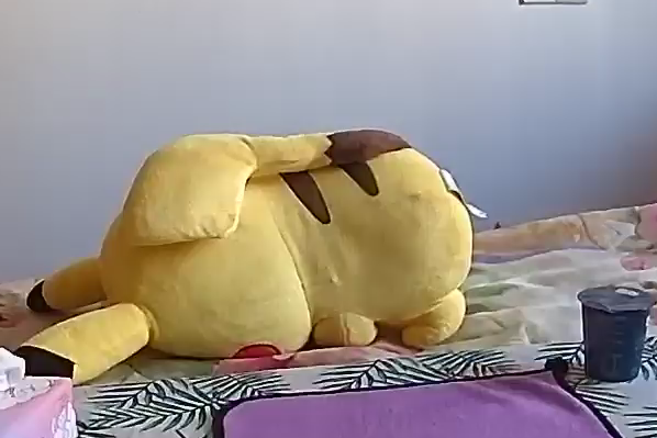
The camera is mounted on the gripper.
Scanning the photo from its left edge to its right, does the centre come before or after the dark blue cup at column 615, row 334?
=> before
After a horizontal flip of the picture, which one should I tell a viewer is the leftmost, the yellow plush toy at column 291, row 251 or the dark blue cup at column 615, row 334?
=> the dark blue cup
